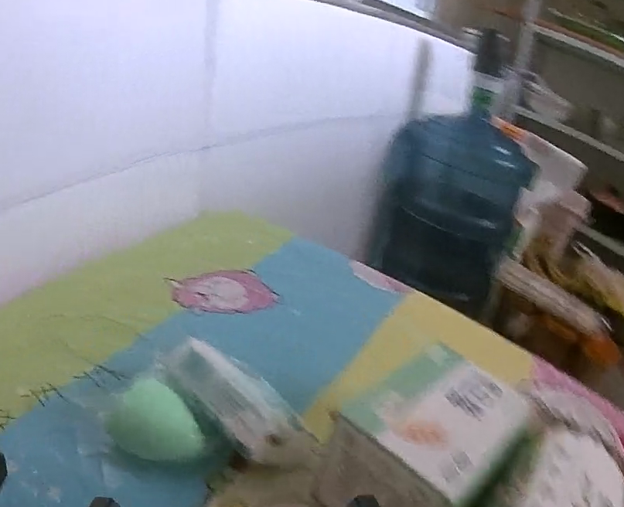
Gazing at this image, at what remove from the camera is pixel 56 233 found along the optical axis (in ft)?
1.225

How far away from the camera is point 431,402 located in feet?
0.669

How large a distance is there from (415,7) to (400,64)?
336mm

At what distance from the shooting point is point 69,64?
1.089ft

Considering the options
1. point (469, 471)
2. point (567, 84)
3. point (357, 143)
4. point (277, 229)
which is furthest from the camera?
point (567, 84)

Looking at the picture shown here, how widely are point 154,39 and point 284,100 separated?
0.227 m

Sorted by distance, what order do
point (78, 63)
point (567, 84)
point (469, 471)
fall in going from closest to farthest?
point (469, 471)
point (78, 63)
point (567, 84)

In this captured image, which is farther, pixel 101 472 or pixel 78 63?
pixel 78 63

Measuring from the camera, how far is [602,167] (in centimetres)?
176.4

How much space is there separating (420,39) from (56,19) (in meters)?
0.755

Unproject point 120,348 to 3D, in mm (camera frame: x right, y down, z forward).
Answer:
(-130, 61, 300)

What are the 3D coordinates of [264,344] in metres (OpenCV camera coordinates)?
(-0.034, 0.064, 0.327)

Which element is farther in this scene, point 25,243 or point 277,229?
point 277,229

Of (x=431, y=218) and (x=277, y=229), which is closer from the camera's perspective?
(x=277, y=229)

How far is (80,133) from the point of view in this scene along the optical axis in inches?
14.36

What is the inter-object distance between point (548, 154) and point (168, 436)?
1.236m

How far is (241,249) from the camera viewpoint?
45.0 centimetres

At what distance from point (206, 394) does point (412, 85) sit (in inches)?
33.84

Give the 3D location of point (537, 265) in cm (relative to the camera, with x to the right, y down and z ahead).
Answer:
(63.5, -0.2, 124.4)

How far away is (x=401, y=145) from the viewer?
0.951m

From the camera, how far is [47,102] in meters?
0.327

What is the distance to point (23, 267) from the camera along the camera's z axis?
35.2 centimetres

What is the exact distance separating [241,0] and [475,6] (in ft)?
5.022
